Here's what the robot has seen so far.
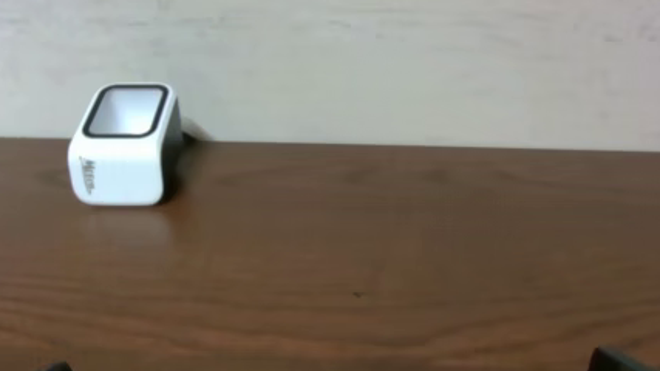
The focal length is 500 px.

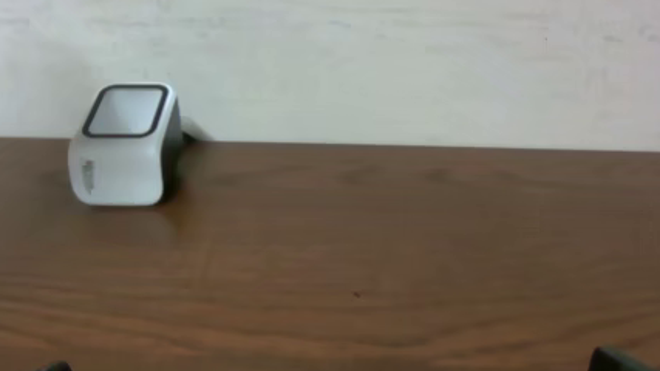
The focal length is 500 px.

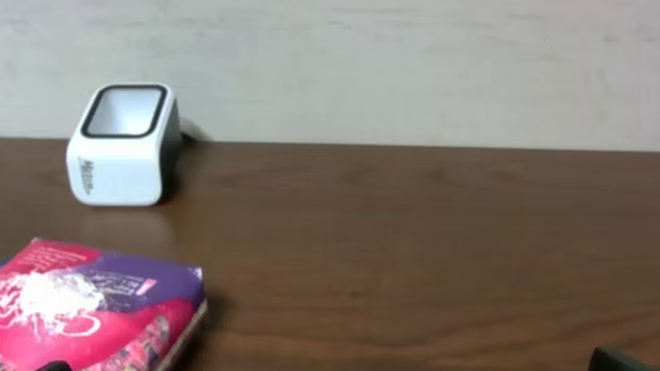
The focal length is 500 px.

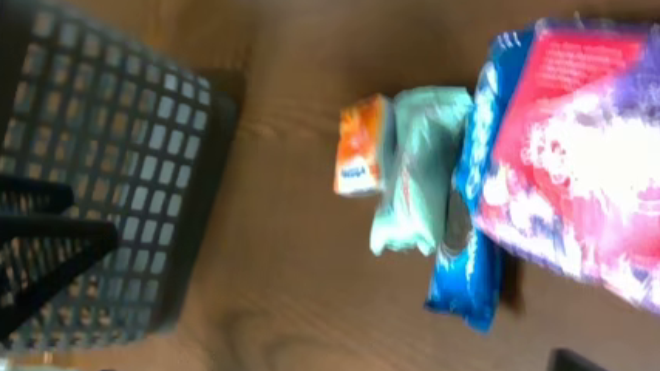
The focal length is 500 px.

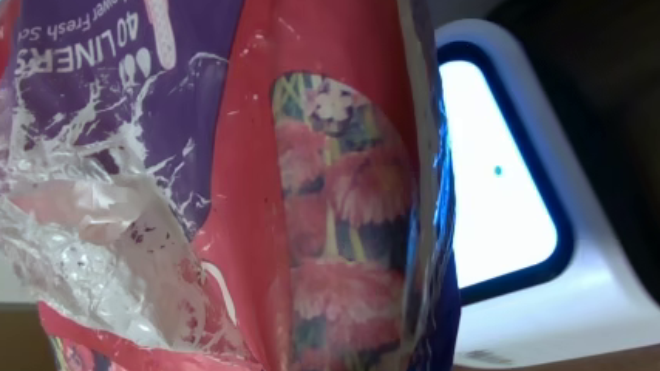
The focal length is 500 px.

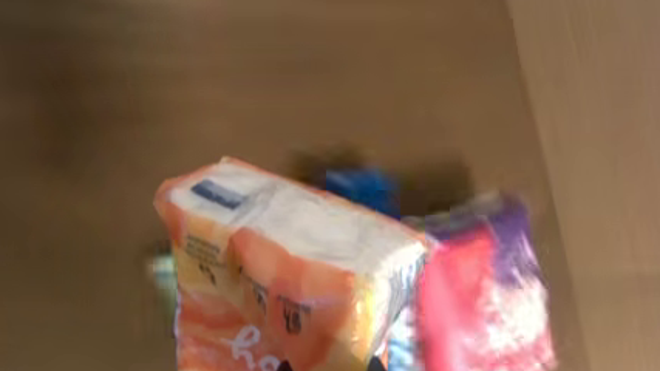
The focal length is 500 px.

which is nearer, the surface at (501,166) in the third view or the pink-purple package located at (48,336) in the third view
pink-purple package located at (48,336) in the third view

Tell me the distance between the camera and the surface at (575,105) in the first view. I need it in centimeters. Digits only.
59.4

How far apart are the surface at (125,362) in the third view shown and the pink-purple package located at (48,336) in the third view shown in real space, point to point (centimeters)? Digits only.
4.2

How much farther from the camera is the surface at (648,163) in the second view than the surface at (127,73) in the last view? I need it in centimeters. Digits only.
36.3

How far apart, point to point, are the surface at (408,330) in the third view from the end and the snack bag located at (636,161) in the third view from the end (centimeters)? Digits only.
20.3

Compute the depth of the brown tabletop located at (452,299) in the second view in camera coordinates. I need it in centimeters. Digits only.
37.0

